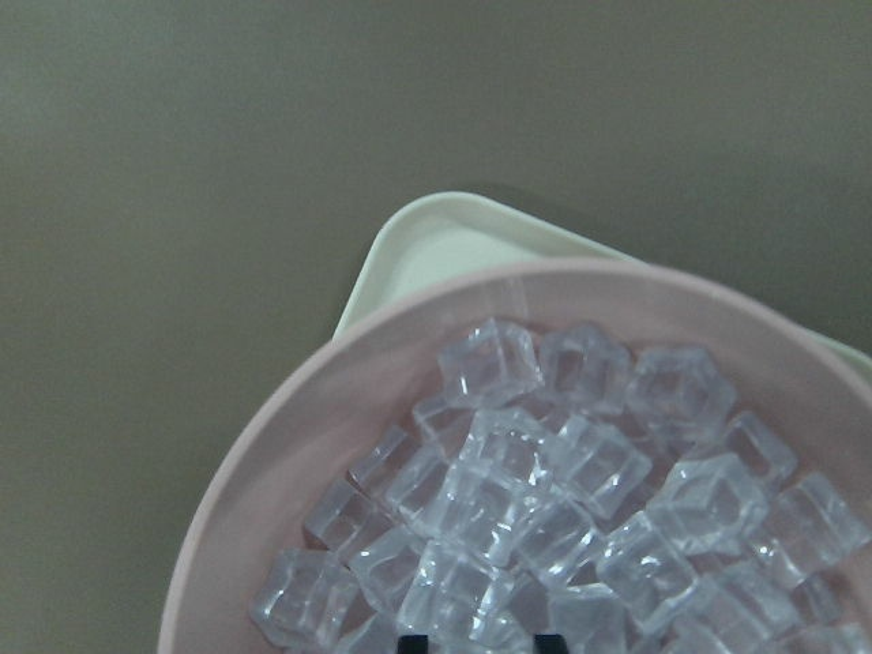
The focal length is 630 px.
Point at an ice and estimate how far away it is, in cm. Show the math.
Location: (492, 367)
Edges: (444, 386), (532, 344)
Apparent size = sqrt((532 - 444)^2 + (386 - 344)^2) = 98 px
True size ≈ 3.1 cm
Depth = focal length * true size / apparent size = 630 * 3.1 / 98 = 19.9 cm
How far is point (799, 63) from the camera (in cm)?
27.3
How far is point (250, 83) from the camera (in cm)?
27.0
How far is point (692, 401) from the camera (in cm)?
19.2
